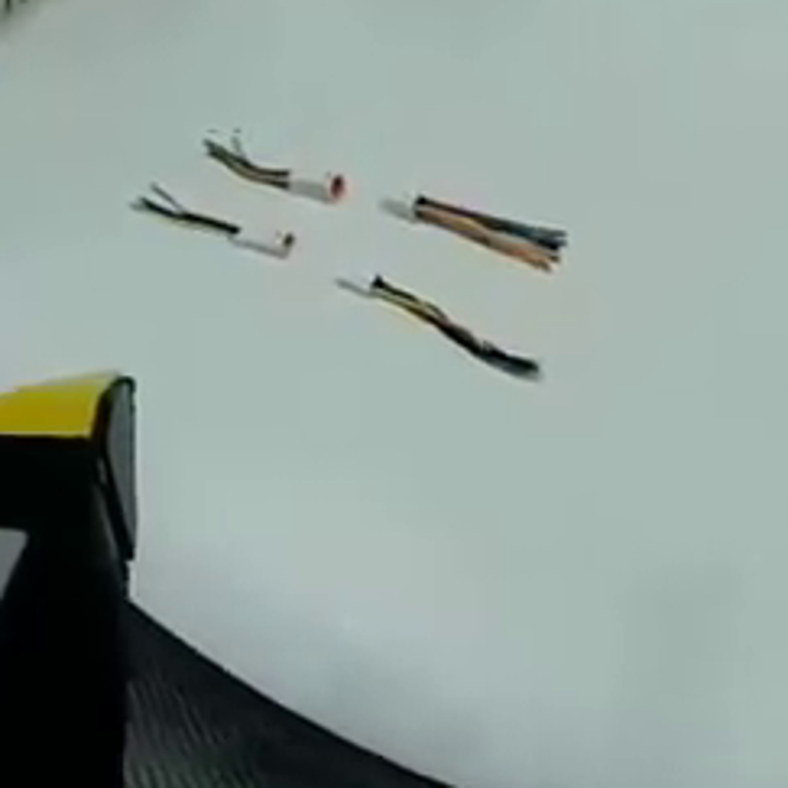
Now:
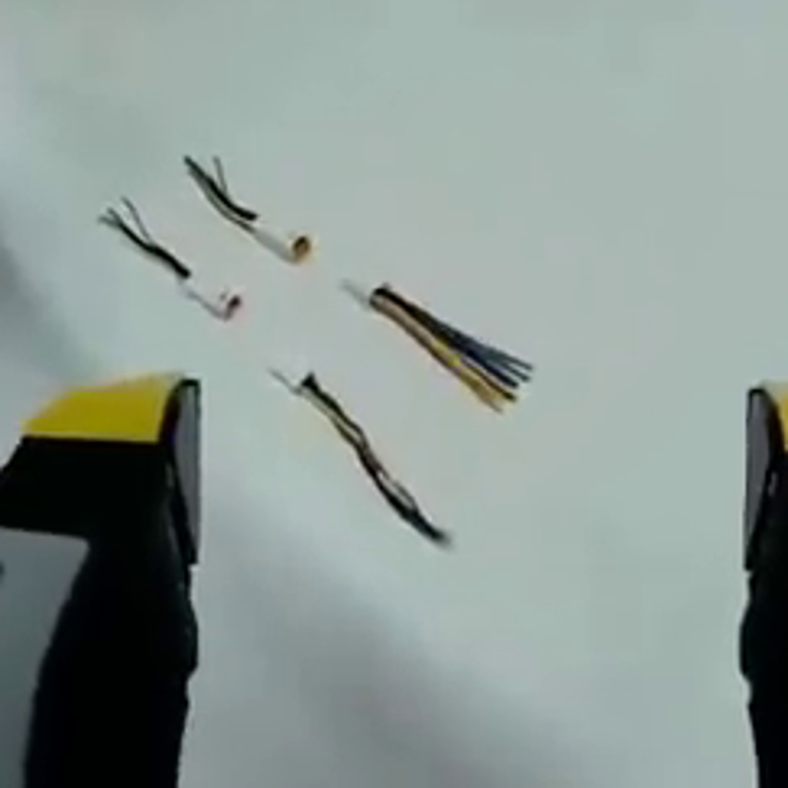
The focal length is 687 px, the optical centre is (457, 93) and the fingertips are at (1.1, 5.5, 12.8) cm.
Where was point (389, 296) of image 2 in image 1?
[429, 203]
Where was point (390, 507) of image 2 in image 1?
[476, 357]
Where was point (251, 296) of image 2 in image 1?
[301, 233]
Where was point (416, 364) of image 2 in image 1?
[467, 251]
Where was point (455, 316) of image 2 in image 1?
[489, 209]
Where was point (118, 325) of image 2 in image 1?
[175, 283]
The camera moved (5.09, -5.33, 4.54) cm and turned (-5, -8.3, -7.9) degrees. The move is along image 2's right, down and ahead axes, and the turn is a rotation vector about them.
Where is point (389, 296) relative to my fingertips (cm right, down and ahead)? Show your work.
In image 1: (429, 203)
Lens distortion: small
Without the rotation = (429, 203) rotated by (5, 8.3, 7.9) degrees = (518, 145)
Parallax in y = 145 - 296 = -151 px
Pixels from centre = 145 - 93 = 52 px
Depth = (focal length * move down - pixels from centre * move ahead) / parallax = (687 * (-5.33) - 52 * 4.54) / (-151) = (-3661.71 - 236.08) / (-151) = -3897.79 / (-151) = 25.8 cm
Right of the camera ≈ -2.6 cm
Down from the camera ≈ 7.9 cm
From the fingertips = (right, down, depth) - fingertips = (-2.6, 7.9, 25.8) - (1.1, 5.5, 12.8) = (-3.7, 2.4, 13.0) cm
Between the fingers? no
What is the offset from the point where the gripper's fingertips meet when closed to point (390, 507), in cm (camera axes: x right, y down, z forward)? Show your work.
In image 1: (476, 357)
Lens distortion: too large to triangulate
Depth by eye ≈ 18.7 cm
Right of the camera ≈ -2.1 cm
Down from the camera ≈ 13.0 cm
From the fingertips = (right, down, depth) - fingertips = (-2.1, 13.0, 18.7) - (1.1, 5.5, 12.8) = (-3.2, 7.5, 5.9) cm
Between the fingers? no
